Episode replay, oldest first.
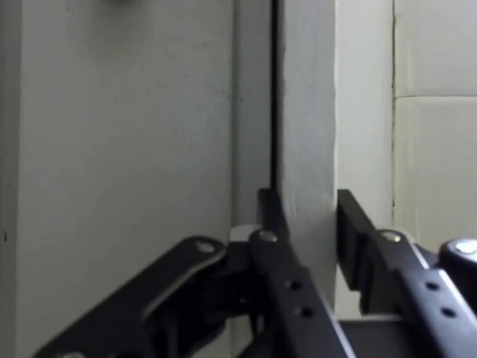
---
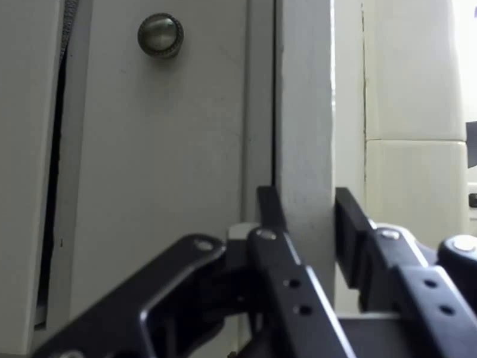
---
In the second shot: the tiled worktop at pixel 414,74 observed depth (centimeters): 31.6
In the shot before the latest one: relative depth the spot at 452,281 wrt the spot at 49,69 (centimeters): -10.2
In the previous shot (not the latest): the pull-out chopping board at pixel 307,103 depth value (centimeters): 16.0
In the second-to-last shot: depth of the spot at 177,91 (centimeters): 21.7
